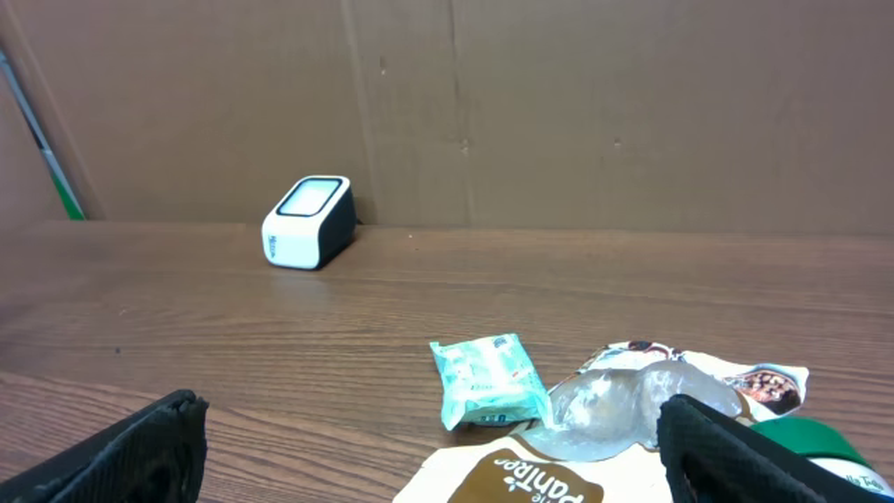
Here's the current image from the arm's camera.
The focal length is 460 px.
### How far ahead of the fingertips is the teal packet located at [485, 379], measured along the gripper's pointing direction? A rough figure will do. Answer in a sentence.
Depth-wise, along the approach, the teal packet located at [485, 379] lies in front of the fingers by 18 centimeters.

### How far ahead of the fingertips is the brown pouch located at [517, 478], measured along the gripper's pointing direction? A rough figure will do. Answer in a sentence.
Depth-wise, along the approach, the brown pouch located at [517, 478] lies in front of the fingers by 9 centimeters.

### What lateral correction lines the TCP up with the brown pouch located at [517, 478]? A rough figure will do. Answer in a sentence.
With respect to the gripper tips, the lateral displacement of the brown pouch located at [517, 478] is 4 centimeters to the right.

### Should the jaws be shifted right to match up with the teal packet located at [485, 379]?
yes

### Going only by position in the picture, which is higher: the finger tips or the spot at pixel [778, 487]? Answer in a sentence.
The finger tips are higher in the picture.

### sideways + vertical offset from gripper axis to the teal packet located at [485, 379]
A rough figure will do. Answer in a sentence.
The in-plane displacement from the gripper axis to the teal packet located at [485, 379] amounts to 3 centimeters to the right and 15 centimeters down.

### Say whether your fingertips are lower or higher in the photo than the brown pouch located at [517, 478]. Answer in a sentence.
In the photo, the fingertips appear higher than the brown pouch located at [517, 478].

